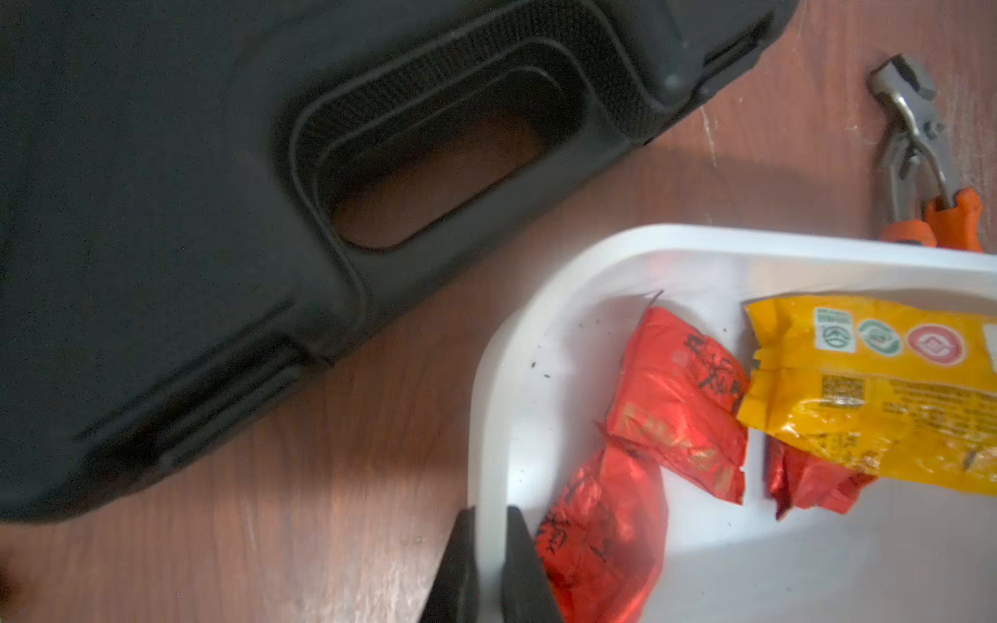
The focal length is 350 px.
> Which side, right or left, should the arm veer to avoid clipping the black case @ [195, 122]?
right
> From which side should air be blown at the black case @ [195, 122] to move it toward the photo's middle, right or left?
left
